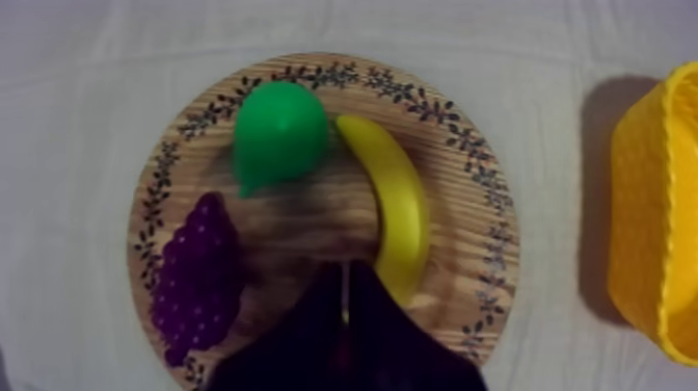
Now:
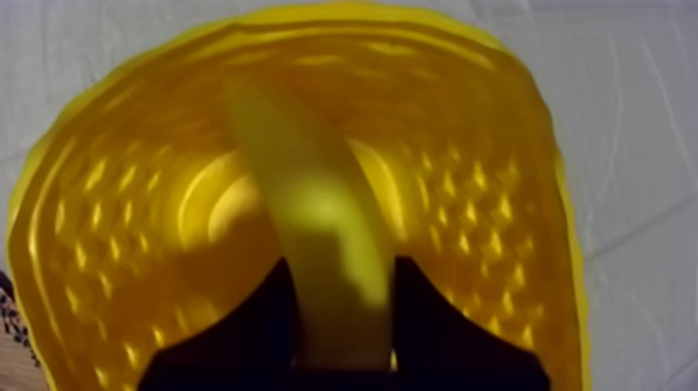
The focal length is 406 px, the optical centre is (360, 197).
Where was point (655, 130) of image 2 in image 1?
out of view
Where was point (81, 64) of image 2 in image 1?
[561, 23]
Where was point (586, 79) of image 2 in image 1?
out of view
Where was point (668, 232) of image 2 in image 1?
out of view
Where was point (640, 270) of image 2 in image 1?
out of view
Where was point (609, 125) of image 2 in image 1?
out of view
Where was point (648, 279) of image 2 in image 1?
out of view
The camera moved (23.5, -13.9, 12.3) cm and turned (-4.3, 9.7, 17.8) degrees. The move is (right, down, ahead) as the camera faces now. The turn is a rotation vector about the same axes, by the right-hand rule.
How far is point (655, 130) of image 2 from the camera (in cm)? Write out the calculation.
In image 1: out of view, so can't triangulate
Depth ≈ 26.1 cm
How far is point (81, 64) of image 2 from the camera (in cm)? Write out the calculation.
In image 1: (561, 23)
Lens distortion: too large to triangulate
Depth ≈ 19.0 cm
